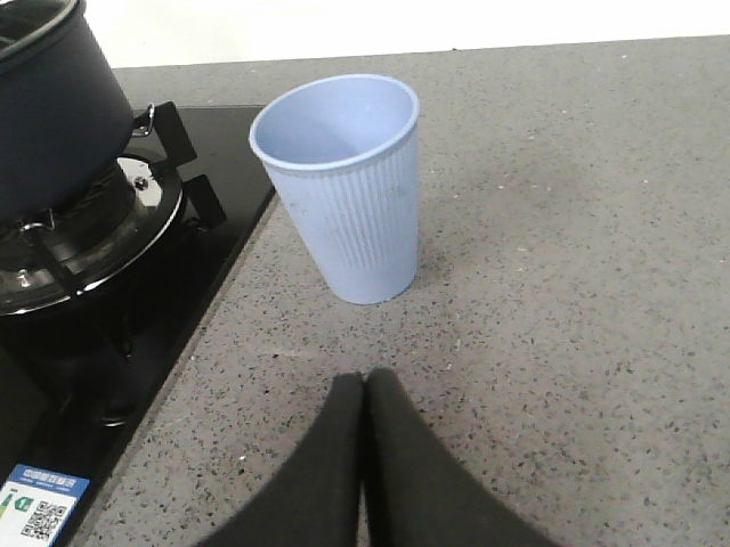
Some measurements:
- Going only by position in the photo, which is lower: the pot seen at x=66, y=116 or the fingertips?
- the fingertips
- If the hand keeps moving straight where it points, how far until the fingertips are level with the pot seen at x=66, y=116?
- ~233 millimeters
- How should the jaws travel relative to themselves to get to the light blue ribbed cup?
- left: 16 millimeters, up: 23 millimeters, forward: 212 millimeters
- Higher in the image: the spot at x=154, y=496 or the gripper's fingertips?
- the gripper's fingertips
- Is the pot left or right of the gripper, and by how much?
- left: 169 millimeters
